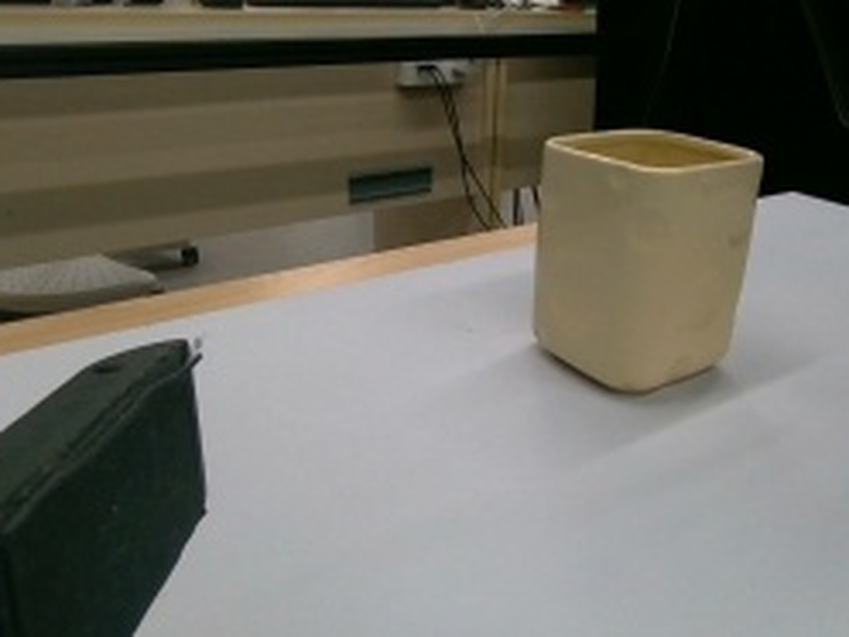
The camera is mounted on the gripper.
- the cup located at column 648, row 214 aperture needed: 9.7 cm
